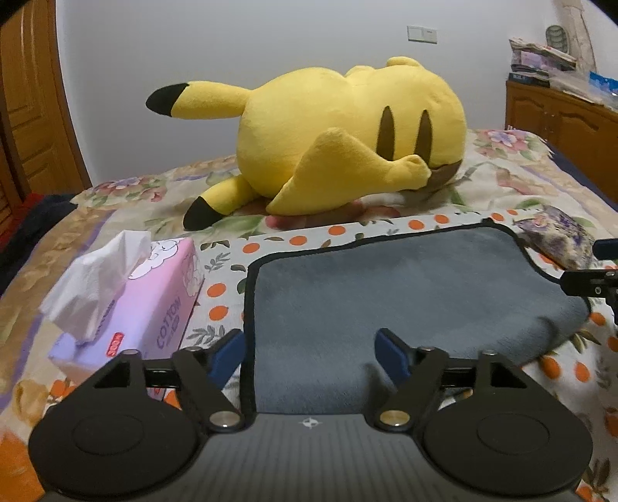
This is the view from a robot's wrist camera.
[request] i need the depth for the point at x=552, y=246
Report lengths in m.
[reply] Roughly 0.251m.
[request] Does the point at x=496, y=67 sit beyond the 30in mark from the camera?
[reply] Yes.
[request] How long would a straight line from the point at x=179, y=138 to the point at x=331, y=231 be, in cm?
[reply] Roughly 131.5cm.
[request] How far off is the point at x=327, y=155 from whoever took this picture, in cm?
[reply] Roughly 30.2cm.
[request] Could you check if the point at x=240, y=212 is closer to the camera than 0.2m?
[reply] No.
